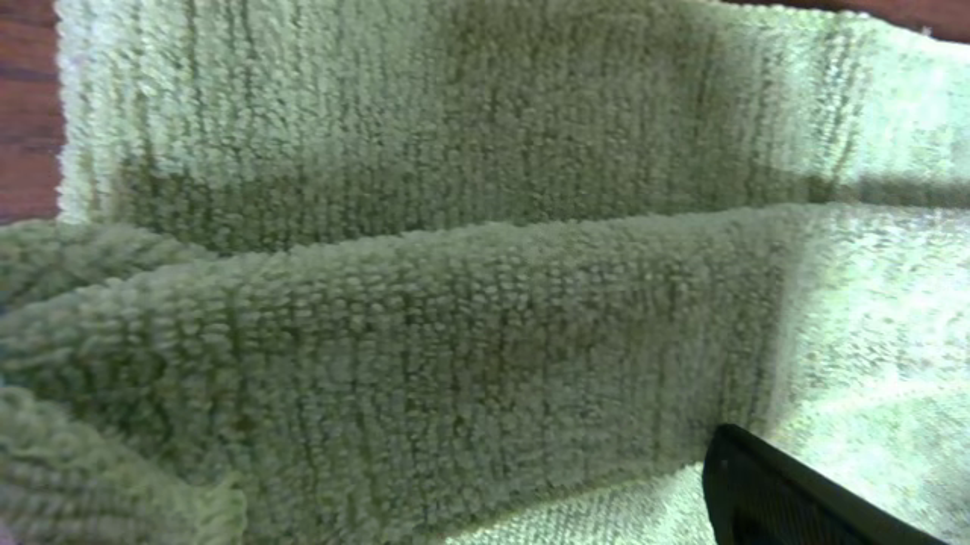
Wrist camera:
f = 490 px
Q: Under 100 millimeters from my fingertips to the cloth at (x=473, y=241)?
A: Yes.
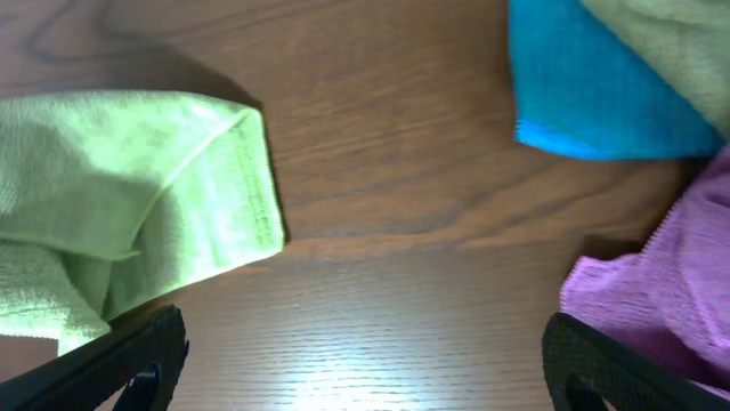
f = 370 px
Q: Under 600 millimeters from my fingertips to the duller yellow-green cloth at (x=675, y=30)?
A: Yes.
